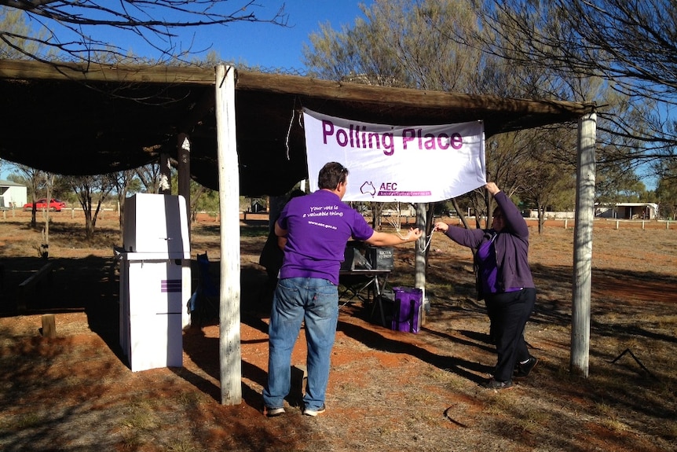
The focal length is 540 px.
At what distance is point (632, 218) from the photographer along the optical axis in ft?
224

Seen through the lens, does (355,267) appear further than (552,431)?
Yes

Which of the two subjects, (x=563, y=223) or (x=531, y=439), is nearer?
(x=531, y=439)

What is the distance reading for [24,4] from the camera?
3230mm

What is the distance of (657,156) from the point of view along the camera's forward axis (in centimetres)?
668

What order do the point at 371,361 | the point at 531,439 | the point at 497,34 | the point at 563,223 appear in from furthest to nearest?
the point at 563,223
the point at 497,34
the point at 371,361
the point at 531,439

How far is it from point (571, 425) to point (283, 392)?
2.24 meters

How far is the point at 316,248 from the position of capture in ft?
13.1

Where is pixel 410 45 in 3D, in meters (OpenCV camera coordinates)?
(1.64, -4.13, 12.44)

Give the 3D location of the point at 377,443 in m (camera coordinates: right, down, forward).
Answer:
(0.27, 1.53, 3.83)

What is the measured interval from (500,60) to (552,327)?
6.12 meters

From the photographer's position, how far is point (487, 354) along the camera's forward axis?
6.27 meters

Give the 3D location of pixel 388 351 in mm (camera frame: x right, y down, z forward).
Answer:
(578, 1457, 6312)

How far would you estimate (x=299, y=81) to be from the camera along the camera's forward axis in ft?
15.6

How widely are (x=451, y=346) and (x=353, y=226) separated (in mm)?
3209

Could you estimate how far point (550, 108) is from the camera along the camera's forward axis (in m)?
5.64

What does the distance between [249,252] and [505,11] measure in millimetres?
15499

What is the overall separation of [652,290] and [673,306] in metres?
3.14

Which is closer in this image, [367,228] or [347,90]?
[367,228]

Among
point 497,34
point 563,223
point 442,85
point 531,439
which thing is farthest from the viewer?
point 563,223

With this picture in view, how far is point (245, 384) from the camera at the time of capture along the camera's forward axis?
197 inches

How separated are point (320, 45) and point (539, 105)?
10.5 metres

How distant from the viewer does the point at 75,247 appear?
20875 millimetres
